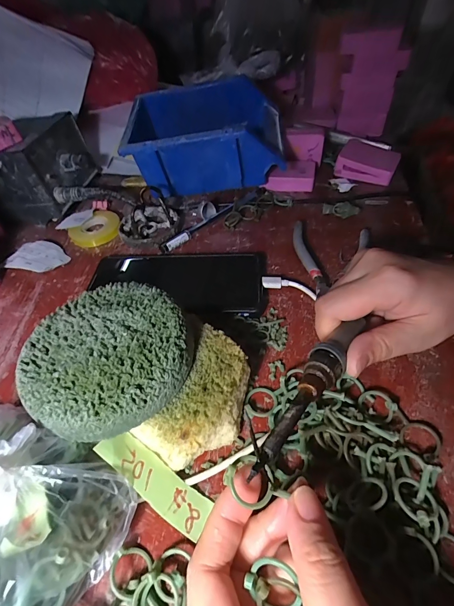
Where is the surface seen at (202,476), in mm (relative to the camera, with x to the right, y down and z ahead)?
(-15, 105, 192)

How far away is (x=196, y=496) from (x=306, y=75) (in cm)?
59.2

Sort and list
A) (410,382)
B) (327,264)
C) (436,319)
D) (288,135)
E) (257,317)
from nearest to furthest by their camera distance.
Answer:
1. (436,319)
2. (410,382)
3. (257,317)
4. (327,264)
5. (288,135)

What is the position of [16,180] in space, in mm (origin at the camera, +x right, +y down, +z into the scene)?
(-230, -133, 346)

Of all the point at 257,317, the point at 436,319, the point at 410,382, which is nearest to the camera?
the point at 436,319

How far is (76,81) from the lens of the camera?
41.5 cm

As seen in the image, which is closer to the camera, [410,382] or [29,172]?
[410,382]

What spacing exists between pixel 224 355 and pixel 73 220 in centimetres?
28.2

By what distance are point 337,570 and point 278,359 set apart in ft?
0.466

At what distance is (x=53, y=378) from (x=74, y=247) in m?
0.219

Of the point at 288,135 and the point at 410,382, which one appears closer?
the point at 410,382

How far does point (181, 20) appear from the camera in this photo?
1.616 ft

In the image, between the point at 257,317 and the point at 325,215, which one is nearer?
the point at 257,317

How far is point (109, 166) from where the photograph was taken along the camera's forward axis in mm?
461

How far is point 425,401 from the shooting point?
21.7cm

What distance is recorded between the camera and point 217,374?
0.196m

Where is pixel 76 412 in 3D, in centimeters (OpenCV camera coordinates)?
(-7.8, 5.7, 16.5)

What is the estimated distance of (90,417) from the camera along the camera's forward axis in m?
0.163

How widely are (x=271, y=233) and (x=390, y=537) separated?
0.900 feet

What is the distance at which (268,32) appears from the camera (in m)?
0.473

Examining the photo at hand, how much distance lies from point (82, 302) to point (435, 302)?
0.230m

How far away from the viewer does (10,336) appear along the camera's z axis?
0.282 m

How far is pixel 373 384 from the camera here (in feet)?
0.744
